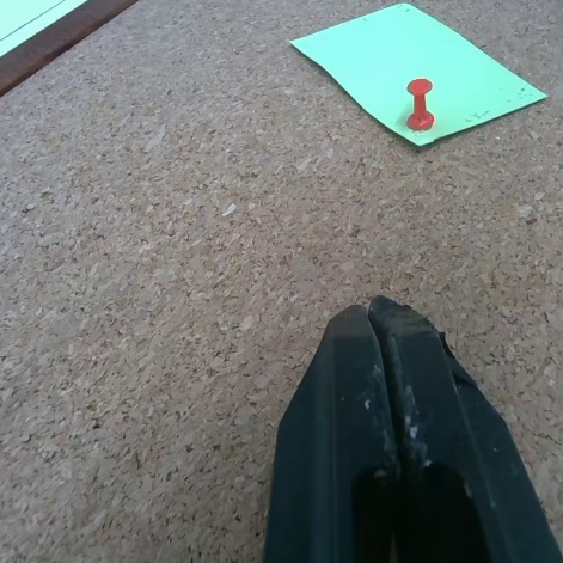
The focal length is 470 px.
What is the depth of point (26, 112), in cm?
16.0
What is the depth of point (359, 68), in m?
0.160
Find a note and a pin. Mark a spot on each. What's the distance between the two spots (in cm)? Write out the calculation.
Note: pixel (452, 55), depth ≈ 16.0 cm
Pin: pixel (418, 103), depth ≈ 13.1 cm
Offset in the image plane ≈ 3.3 cm
Depth offset = 16.0 - 13.1 = 2.9 cm
Distance = √(offset in the image plane² + depth offset²) = √(3.3² + 2.9²) = 4.4 cm
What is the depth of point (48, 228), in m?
0.129
